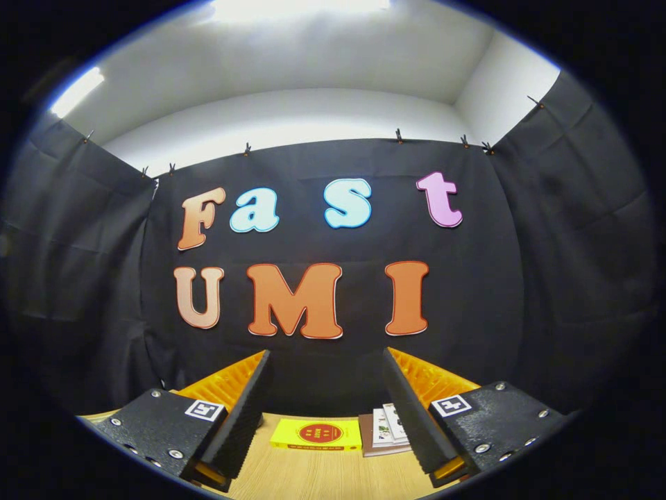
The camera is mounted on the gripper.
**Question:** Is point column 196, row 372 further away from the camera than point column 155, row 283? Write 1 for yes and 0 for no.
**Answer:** 0

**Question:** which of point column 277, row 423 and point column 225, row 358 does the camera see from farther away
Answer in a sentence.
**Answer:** Point column 225, row 358 is the more distant one.

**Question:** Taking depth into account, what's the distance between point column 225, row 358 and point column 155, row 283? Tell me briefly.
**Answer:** roughly 580 millimeters

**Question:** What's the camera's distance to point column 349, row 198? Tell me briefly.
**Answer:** Somewhere near 888 millimeters.

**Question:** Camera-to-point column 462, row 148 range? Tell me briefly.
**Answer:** 916 millimeters.

